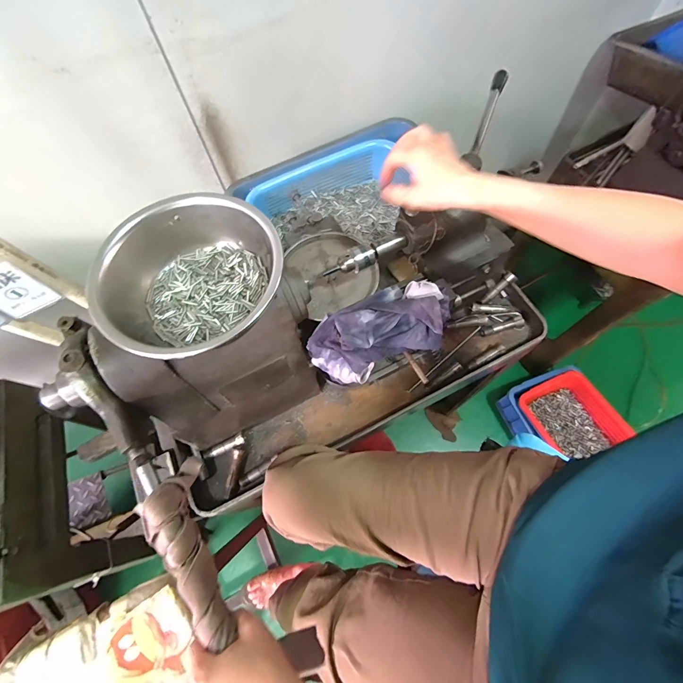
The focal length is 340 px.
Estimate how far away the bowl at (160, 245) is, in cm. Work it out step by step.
Opposite edges: (88, 277), (281, 275)
Actual size ~ 20.2 cm
Size in the image = sqrt((281 - 88)**2 + (277 - 275)**2) = 193 px
Depth = focal length * actual size / size in the image = 340 * 20.2 / 193 = 35.6 cm
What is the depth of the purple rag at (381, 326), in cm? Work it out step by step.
Opposite edges: (311, 363), (453, 297)
Actual size ~ 19.6 cm
Size in the image = sqrt((453 - 311)**2 + (363 - 297)**2) = 157 px
Depth = focal length * actual size / size in the image = 340 * 19.6 / 157 = 42.4 cm
